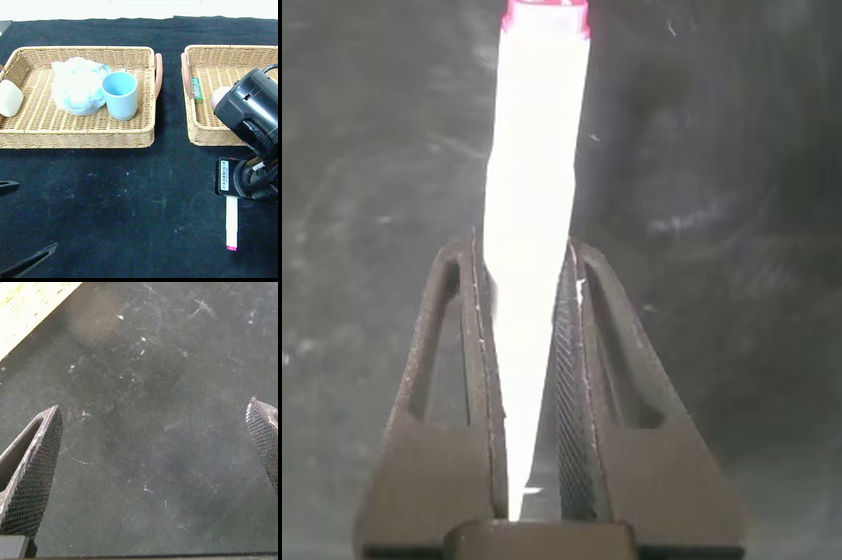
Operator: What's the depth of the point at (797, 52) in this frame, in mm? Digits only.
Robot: 158
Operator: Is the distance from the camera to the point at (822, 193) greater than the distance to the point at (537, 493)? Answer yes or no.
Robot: no
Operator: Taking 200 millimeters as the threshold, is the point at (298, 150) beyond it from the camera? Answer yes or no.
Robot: no
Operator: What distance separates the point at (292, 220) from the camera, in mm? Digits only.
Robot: 171
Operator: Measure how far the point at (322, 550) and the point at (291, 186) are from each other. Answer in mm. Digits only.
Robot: 194
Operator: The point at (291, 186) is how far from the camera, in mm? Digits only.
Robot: 165
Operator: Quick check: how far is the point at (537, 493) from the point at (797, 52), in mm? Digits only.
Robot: 189
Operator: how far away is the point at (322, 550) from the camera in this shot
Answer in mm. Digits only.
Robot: 259
